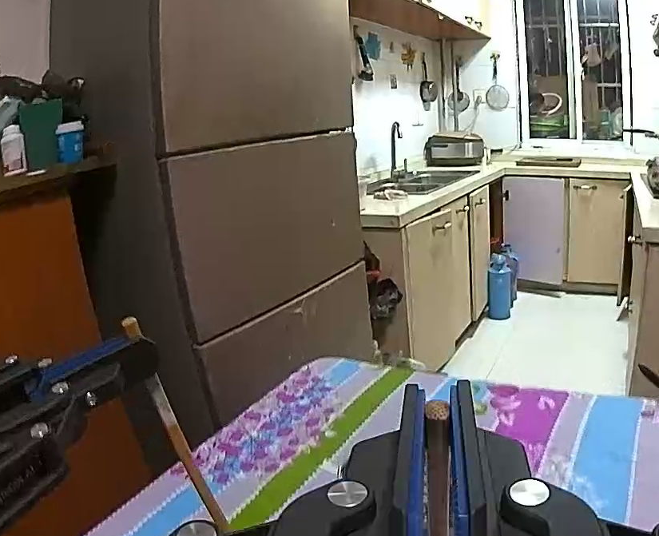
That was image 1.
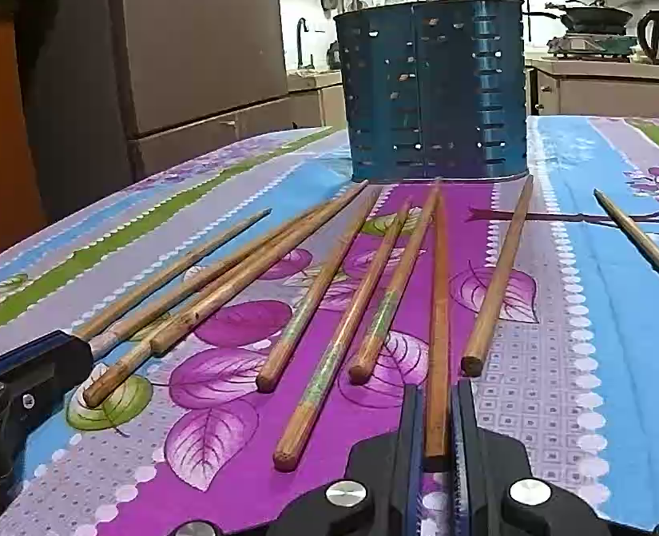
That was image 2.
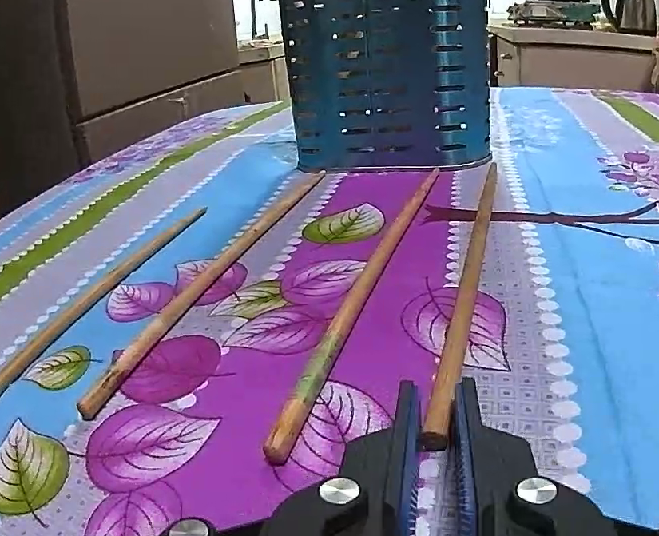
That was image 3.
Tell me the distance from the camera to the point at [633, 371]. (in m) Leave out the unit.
0.13
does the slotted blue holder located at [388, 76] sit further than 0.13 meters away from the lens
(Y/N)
Y
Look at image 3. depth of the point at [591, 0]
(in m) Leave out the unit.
1.76
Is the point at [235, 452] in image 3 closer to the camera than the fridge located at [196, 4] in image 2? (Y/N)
Y
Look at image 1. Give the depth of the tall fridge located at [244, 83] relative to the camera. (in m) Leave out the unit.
0.90
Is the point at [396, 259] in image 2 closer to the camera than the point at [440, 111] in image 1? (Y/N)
Y
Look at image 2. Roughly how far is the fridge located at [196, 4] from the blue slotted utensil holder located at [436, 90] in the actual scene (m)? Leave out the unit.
0.78
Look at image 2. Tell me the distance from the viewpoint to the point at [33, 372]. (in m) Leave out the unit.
0.16
